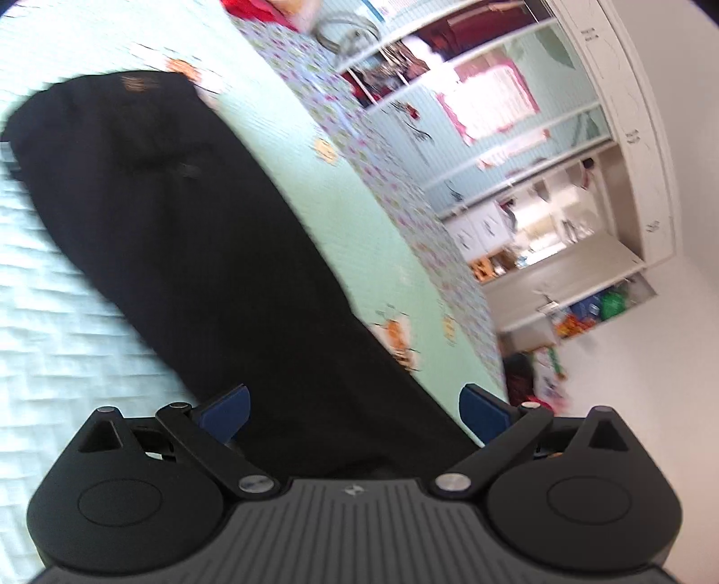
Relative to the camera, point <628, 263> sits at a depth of 2.2 m.
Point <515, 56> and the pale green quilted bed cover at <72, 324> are 2.5 m apart.
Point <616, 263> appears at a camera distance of 2.3 m.
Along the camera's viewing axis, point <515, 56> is 1.6 m out.
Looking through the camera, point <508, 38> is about 1.5 m away.
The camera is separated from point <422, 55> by 1.8 m.
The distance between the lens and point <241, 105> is 0.4 m.
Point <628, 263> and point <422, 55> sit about 2.4 m from each other.
